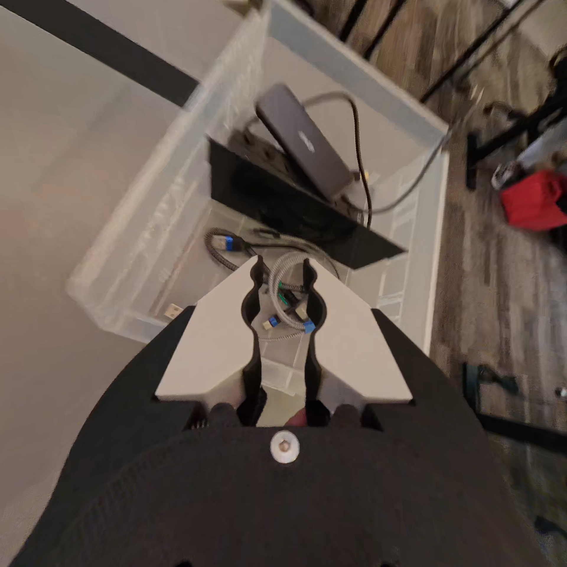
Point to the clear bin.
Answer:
[171,196]

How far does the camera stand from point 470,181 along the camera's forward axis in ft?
5.778

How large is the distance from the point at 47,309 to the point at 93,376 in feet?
0.204

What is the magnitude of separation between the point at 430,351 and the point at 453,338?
20.2 cm

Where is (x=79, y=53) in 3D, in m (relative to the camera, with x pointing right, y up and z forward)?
(-0.200, 0.226, 0.234)

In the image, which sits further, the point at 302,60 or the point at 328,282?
the point at 302,60

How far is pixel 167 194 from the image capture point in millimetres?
153

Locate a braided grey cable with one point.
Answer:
(274, 285)

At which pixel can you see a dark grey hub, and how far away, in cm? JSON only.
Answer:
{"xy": [302, 138], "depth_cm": 23.0}

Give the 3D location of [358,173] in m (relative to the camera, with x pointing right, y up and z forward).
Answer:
(0.097, 0.143, 0.308)

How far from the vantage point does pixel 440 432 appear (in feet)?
0.184

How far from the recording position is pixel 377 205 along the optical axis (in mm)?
304

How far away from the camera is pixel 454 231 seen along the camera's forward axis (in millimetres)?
1592

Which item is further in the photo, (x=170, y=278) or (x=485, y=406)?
(x=485, y=406)

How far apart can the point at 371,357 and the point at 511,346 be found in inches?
81.99

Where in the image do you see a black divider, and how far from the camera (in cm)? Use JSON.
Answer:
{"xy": [294, 211], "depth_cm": 22.3}

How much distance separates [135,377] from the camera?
0.220ft

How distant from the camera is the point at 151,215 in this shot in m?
0.143

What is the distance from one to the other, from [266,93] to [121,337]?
0.255 meters

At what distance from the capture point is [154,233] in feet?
0.509

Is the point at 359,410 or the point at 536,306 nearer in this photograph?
the point at 359,410
